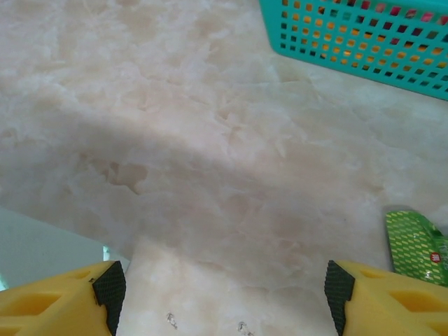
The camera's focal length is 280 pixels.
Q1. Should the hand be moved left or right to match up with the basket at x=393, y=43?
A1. Going by the photo, right.

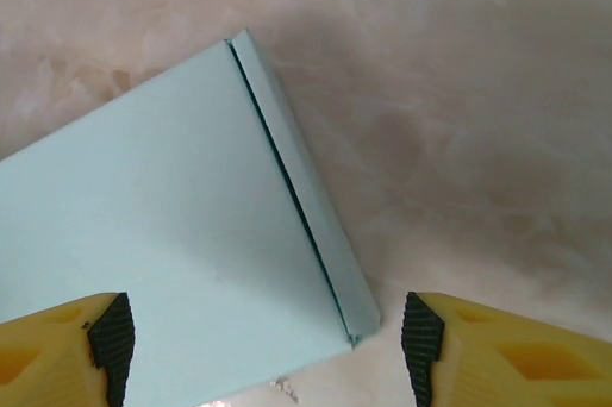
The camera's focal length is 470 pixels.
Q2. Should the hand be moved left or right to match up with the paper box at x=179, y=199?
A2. Going by the photo, left.

